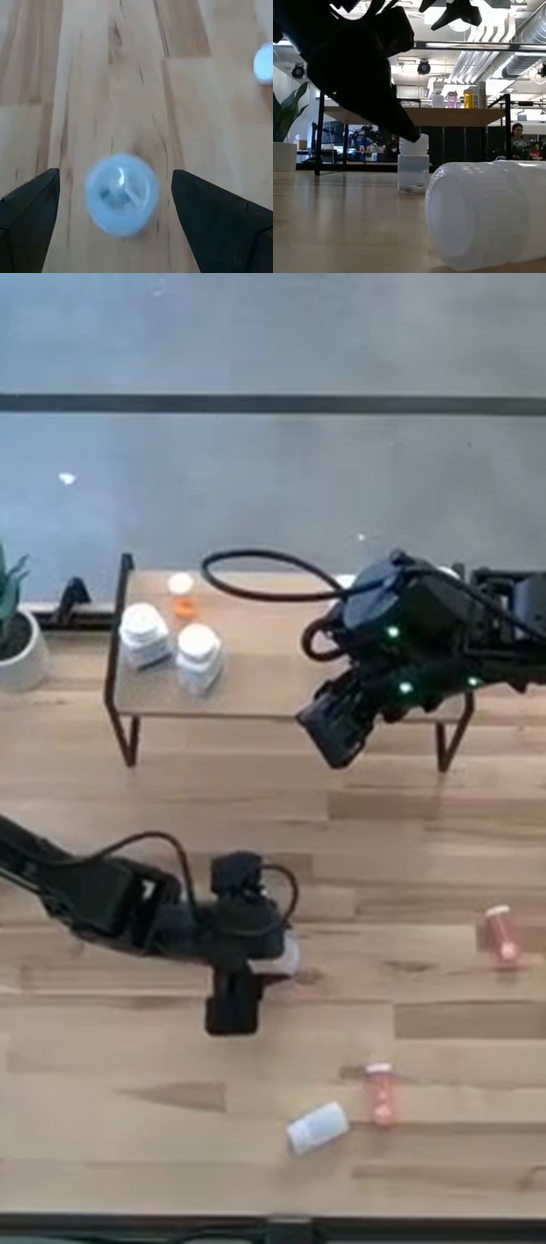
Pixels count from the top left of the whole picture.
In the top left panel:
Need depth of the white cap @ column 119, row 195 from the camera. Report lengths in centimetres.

10.4 centimetres.

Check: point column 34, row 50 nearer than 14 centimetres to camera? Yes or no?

No.

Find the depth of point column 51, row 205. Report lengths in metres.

0.086 metres.

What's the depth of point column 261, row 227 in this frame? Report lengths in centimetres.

6.5 centimetres.

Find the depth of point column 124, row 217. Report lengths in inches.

4.0 inches.

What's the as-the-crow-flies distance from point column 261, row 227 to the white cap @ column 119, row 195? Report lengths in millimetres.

55 millimetres.

